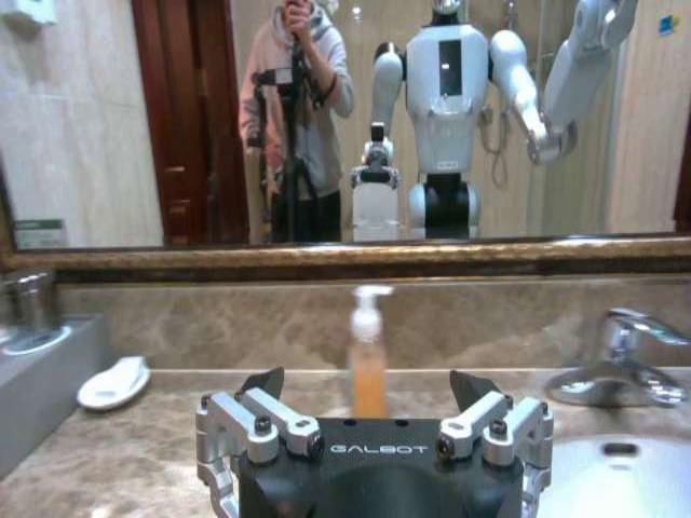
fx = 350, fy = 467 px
**Which one is more distant from the lens: the spot at (292,132) or the spot at (357,37)?**
spot at (357,37)

**Say the depth of the spot at (248,98). Give it in cm. Digits only.**
117.9

**Tell me how far into the scene the spot at (84,272) sits, measured from the camera. Give it in cm. Digits only.**
46.7

**How far does the camera sit from the spot at (416,213) (cm)? Digits only.**
91.1

**Determine whether the spot at (154,482) is located at a distance greater than 73 cm from the camera. Yes or no?**
No

**depth of the spot at (241,189)
Give it in cm. Digits only.**
144.2

**How far apart, point to point, are the spot at (357,37) and the spot at (248,98) (cm)? Digits only.**
111.9

**Please determine how far apart the spot at (416,213) and the spot at (154,482) are. Give it in cm. Digits only.**
72.8

